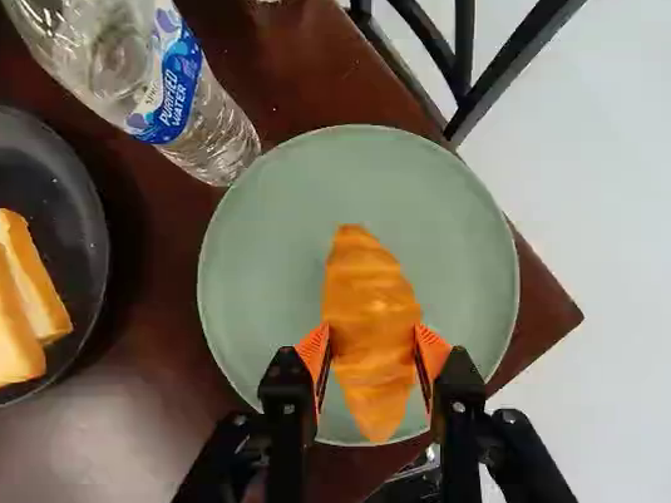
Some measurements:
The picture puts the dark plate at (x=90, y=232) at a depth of 10.9 inches.
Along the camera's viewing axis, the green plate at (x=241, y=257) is 10.1 inches out.
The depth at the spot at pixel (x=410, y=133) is 9.5 inches.
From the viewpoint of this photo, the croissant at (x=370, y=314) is 6.6 inches away.
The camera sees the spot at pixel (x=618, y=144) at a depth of 35.6 inches.
